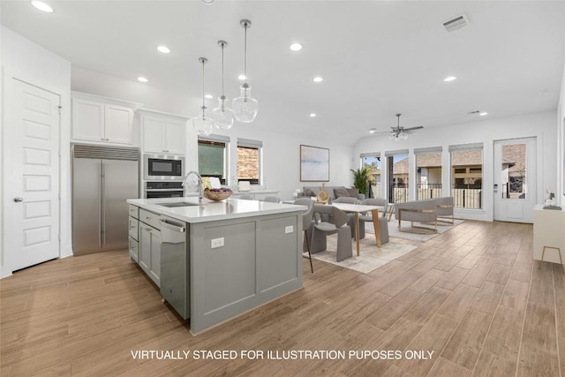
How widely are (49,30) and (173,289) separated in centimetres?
345

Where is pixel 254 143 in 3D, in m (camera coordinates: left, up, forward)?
(0.79, 1.29, 7.00)

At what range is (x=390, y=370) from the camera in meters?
1.49

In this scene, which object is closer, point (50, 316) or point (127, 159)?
point (50, 316)

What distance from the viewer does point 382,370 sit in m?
1.49

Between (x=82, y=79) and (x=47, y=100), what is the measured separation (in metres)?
0.87

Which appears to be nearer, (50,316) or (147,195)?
(50,316)

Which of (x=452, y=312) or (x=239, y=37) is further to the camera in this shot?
(x=239, y=37)

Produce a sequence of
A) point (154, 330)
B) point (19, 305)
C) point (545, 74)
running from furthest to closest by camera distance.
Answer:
point (545, 74)
point (19, 305)
point (154, 330)

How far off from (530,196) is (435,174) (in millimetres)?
2378

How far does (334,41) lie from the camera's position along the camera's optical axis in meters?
3.08

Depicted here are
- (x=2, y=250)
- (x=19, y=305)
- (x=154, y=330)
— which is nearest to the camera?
(x=154, y=330)

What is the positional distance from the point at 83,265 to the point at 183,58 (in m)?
3.21

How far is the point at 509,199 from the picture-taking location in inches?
271

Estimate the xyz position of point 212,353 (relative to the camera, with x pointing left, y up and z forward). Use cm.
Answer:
(47, -110, 164)

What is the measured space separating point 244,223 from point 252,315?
2.57 feet

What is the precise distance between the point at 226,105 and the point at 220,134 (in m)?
3.00

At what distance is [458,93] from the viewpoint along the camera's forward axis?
4941 millimetres

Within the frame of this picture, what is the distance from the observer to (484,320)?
6.57ft

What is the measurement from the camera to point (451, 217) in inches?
284

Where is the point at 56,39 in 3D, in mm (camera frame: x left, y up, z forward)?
(2886, 1909, 3137)

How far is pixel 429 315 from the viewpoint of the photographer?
2.09 m

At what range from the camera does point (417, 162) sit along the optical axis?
28.0ft
